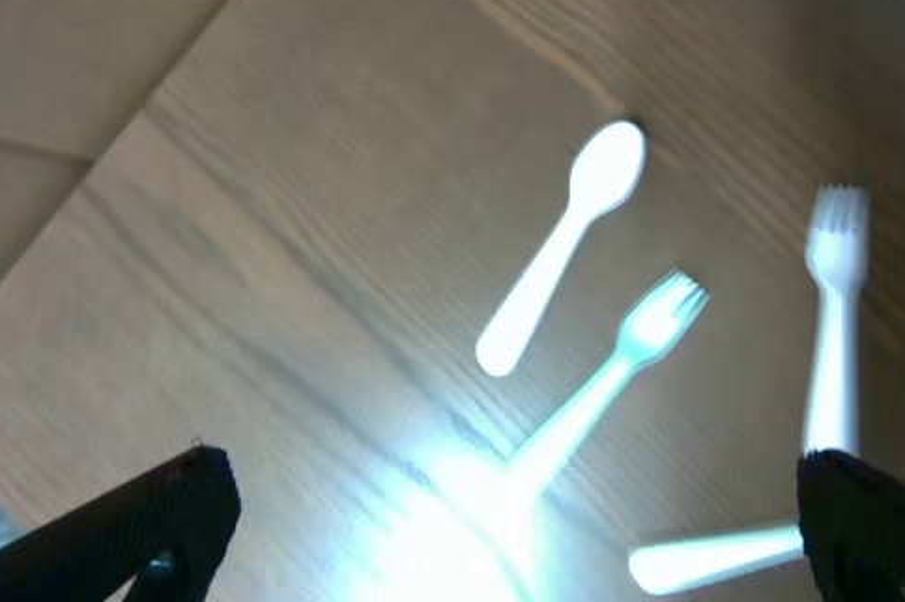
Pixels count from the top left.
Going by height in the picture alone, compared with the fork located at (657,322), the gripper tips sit lower.
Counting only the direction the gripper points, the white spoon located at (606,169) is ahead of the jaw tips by 267 mm.
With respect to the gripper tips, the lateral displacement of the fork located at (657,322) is 83 mm to the right.
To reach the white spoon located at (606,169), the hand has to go right.
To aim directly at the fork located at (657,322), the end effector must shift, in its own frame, down.
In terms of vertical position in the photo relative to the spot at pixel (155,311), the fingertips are further down.
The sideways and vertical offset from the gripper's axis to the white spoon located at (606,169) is 56 mm to the right and 31 mm down.
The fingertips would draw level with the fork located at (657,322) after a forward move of 223 mm.
